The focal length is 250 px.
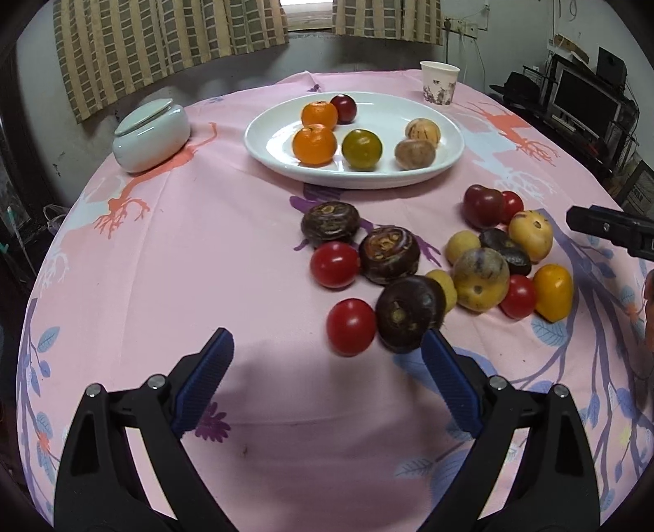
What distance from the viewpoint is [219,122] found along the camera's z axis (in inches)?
13.22

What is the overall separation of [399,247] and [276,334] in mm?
93

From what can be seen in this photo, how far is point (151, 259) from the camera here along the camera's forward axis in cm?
18.6

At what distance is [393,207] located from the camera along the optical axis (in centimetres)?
20.6

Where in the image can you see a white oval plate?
(286,157)

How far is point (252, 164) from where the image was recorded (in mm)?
263

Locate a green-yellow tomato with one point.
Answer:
[362,149]

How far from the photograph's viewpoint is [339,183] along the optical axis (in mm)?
198

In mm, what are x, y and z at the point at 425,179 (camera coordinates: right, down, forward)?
(90, -77, 207)

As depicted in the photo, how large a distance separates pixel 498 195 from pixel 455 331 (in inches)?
4.88

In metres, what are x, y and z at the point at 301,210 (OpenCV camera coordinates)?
(-0.021, -0.046, 0.205)

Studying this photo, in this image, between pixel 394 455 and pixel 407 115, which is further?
pixel 407 115

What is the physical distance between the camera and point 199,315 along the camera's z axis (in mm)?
156

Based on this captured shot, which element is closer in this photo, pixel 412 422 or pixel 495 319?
pixel 412 422

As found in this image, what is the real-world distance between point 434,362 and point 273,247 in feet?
0.45

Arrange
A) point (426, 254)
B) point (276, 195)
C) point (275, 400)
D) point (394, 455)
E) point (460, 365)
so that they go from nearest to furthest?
point (460, 365) < point (394, 455) < point (275, 400) < point (426, 254) < point (276, 195)

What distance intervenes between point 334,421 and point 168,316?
0.434 feet

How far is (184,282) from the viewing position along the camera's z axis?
17.2cm

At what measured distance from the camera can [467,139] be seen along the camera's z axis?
11.29 inches
